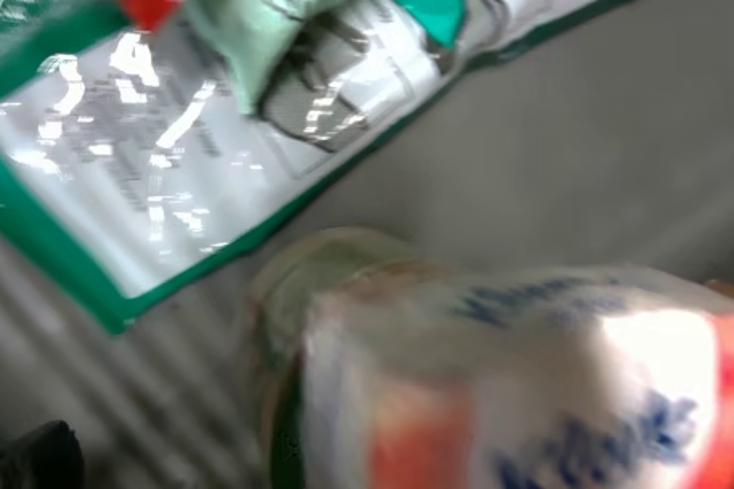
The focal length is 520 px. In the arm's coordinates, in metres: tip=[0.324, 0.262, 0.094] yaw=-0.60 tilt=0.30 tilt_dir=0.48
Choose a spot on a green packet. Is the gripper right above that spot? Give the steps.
Green packet: at (65, 111)
Going straight down, the gripper lands at: (318, 327)
Offset right in the image ≈ -0.065 m
Offset up in the image ≈ 0.063 m
Image right, in the arm's axes = (cos(yaw), sin(yaw)) = (cos(-0.60), sin(-0.60)) = (0.825, -0.565)
Image up, in the arm's axes = (-sin(yaw), cos(yaw)) = (0.565, 0.825)
Move = offset right · image right + offset up · image up = -0.065 · (0.825, -0.565) + 0.063 · (0.565, 0.825) = (-0.018, 0.089) m
Target = tip + move = (0.324, 0.262) + (-0.018, 0.089) = (0.306, 0.351) m
Distance to move = √((-0.018)² + 0.089²) = 0.091 m
Lined up (within 0.02 m)? 0.091 ≥ 0.02, so no
